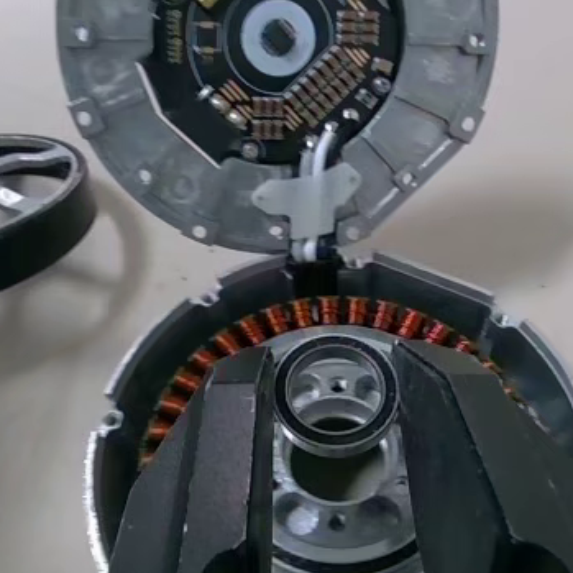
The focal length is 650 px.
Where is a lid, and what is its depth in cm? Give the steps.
Position in the image: (278, 64)
Edges: (64, 77), (490, 77)
Span in pixels = 490 - 64 = 426 px
Physical span ~ 9.1 cm
Distance = focal length * physical span / span in pixels = 650 * 9.1 / 426 = 13.9 cm
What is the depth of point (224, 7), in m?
0.138
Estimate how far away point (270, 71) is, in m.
0.143
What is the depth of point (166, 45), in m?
0.140
